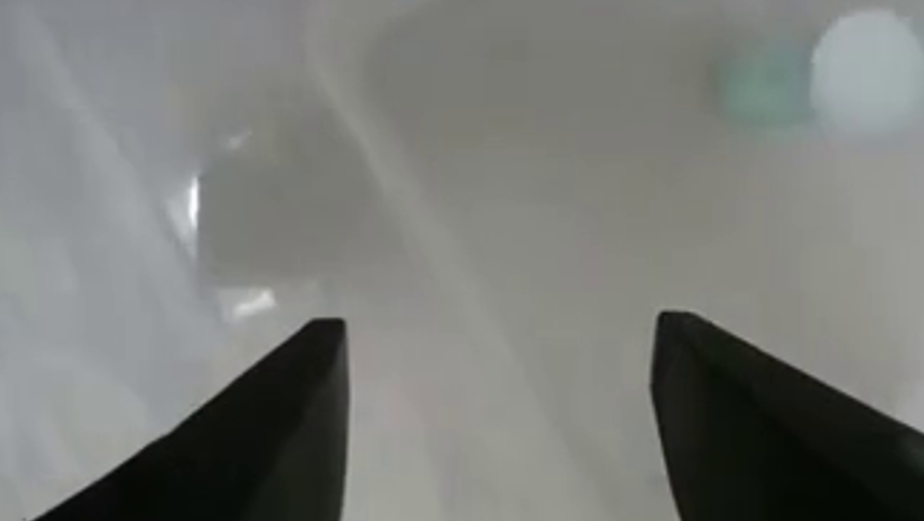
Horizontally, the white cap seen at <825, 75> is offset from the gripper to the right.
For the fingers to point right at the white cap seen at <825, 75>, the wrist-cam view says move up.
Projected onto the approach axis, the distance from the fingertips to the white cap seen at <825, 75> comes to 100 mm.
